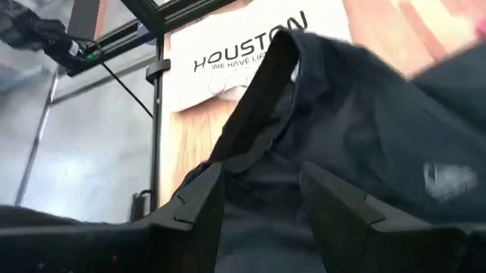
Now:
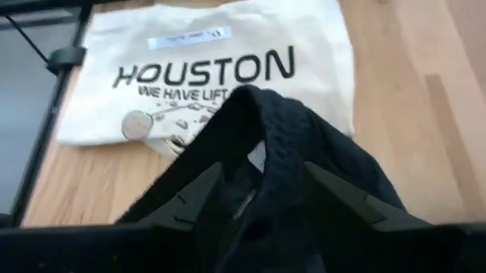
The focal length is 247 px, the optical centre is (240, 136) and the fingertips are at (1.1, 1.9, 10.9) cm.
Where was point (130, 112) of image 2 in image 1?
[209, 81]
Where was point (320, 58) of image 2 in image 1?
[322, 11]
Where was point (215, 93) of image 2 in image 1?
[260, 56]
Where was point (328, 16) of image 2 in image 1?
out of view
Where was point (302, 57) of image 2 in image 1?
[310, 15]
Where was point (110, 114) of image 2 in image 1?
[196, 86]
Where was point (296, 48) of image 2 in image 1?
[305, 10]
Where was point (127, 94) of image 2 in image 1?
[204, 72]
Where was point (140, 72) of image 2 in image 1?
[209, 58]
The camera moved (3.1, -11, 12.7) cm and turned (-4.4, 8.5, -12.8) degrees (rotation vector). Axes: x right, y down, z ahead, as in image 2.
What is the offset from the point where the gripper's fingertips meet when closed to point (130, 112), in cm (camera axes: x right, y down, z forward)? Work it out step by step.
In image 1: (209, 81)
Lens distortion: small
Without the rotation = (209, 81) rotated by (4.4, -8.5, 12.8) degrees = (186, 49)
Parallax in y = 49 − 112 = -63 px
Pixels from centre = 49 − 136 = -87 px
Depth = (focal length × move down − pixels from centre × move ahead) ÷ parallax = (247 × (-11) − (-87) × 12.7) ÷ (-63) = (-2717 − (-1104.9)) ÷ (-63) = -1612.1 ÷ (-63) = 25.6 cm
Right of the camera ≈ -11.6 cm
Down from the camera ≈ -2.5 cm
From the fingertips = (right, down, depth) − fingertips = (-11.6, -2.5, 25.6) − (1.1, 1.9, 10.9) = (-12.7, -4.4, 14.7) cm
Between the fingers? no
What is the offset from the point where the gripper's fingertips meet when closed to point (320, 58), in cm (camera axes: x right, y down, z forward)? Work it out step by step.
In image 1: (322, 11)
Lens distortion: small
Without the rotation = (322, 11) rotated by (4.4, -8.5, 12.8) degrees = (313, 10)
Parallax in y = 10 − 58 = -48 px
Pixels from centre = 10 − 136 = -126 px
Depth = (focal length × move down − pixels from centre × move ahead) ÷ parallax = (247 × (-11) − (-126) × 12.7) ÷ (-48) = (-2717 − (-1600.2)) ÷ (-48) = -1116.8 ÷ (-48) = 23.3 cm
Right of the camera = (x − centre x) × depth ÷ focal length = (320 − 240) × 23.3 ÷ 247 = 7.5 cm
Down from the camera = (y − centre y) × depth ÷ focal length = (58 − 136) × 23.3 ÷ 247 = -7.4 cm
From the fingertips = (right, down, depth) − fingertips = (7.5, -7.4, 23.3) − (1.1, 1.9, 10.9) = (6.4, -9.3, 12.4) cm
Between the fingers? no
